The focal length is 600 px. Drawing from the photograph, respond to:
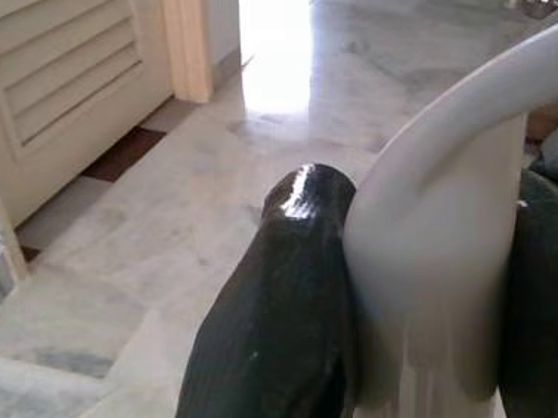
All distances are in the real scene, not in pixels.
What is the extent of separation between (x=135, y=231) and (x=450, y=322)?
114.9cm

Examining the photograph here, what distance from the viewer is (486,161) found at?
2.38 inches

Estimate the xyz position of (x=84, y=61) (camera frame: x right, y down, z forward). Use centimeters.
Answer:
(-39.5, -30.6, 124.8)

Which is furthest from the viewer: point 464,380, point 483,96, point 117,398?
point 117,398

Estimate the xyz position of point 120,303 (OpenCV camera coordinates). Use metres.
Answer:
(-0.263, 0.156, 1.031)

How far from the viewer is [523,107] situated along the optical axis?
0.054 meters

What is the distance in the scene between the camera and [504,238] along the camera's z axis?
65mm

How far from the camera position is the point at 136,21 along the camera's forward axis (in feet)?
4.525

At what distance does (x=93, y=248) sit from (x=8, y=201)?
6.82 inches

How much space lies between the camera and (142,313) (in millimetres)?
1012

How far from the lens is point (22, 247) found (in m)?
1.143

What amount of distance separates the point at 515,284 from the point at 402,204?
0.060 ft

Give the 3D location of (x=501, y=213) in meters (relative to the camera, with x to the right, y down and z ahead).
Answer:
(0.025, 0.000, 0.064)

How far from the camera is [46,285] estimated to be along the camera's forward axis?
1.069 meters

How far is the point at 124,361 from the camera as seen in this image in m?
0.942

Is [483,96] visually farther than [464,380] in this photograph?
No

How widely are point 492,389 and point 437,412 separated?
0.011 m

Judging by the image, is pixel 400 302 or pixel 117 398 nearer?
pixel 400 302

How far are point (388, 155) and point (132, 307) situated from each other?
100.8 cm

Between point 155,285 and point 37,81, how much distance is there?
442mm

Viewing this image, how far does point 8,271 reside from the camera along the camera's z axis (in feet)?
3.398

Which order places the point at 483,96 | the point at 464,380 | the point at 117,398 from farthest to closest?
the point at 117,398, the point at 464,380, the point at 483,96
